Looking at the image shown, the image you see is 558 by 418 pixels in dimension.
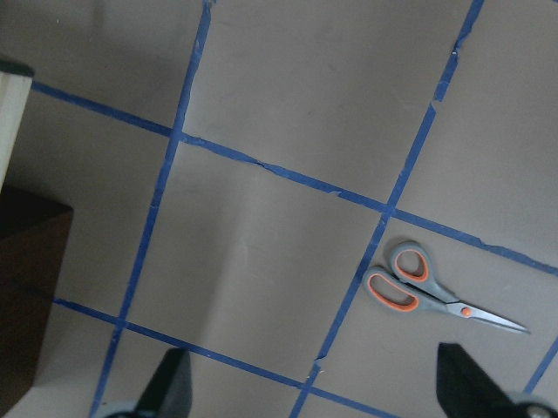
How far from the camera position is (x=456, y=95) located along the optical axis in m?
0.395

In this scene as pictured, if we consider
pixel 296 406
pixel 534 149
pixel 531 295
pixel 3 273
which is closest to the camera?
pixel 3 273

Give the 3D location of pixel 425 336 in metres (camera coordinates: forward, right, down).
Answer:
(0.465, 0.165, 0.146)

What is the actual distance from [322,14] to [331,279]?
0.273m

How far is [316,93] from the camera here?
1.324 ft

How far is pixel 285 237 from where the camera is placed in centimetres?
44.5

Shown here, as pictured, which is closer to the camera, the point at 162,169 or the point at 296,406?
the point at 162,169

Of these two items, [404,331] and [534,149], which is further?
[404,331]

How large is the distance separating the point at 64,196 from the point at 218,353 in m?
0.254

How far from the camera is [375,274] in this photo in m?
0.439

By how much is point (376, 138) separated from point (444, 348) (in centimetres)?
29.9

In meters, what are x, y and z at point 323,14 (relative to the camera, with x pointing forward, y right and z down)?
(0.385, 0.040, -0.185)

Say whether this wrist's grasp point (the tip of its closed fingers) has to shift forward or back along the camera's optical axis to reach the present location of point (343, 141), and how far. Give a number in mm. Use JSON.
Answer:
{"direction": "forward", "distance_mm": 254}

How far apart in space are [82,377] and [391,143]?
469mm

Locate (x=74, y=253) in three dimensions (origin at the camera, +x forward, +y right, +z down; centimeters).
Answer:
(46.7, -23.8, 5.2)

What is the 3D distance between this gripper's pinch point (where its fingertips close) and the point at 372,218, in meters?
0.290

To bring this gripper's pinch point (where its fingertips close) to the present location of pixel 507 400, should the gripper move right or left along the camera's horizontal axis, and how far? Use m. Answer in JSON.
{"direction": "right", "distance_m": 0.051}

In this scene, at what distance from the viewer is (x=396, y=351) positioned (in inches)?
18.59

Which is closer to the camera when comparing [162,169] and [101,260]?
[162,169]

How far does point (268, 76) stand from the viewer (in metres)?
0.402

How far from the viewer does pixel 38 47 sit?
16.16 inches

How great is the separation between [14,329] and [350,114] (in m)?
0.411

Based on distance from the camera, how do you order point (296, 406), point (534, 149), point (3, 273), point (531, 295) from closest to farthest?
point (3, 273), point (534, 149), point (531, 295), point (296, 406)

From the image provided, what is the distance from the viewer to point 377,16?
0.382m

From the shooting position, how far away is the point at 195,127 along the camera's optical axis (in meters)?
0.420

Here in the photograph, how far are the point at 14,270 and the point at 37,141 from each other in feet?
0.468

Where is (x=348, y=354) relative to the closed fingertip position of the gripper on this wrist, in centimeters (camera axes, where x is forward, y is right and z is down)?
(31.7, 6.8, 11.4)
